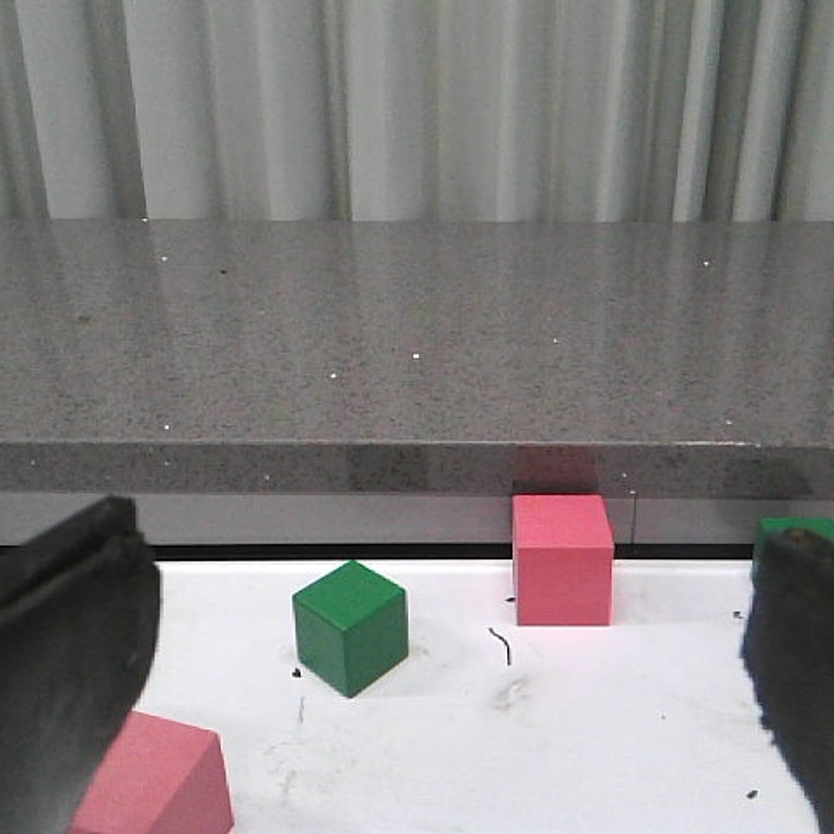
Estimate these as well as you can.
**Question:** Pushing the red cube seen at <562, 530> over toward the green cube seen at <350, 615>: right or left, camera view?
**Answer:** left

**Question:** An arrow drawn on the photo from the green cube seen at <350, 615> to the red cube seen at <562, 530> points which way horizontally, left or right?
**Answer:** right

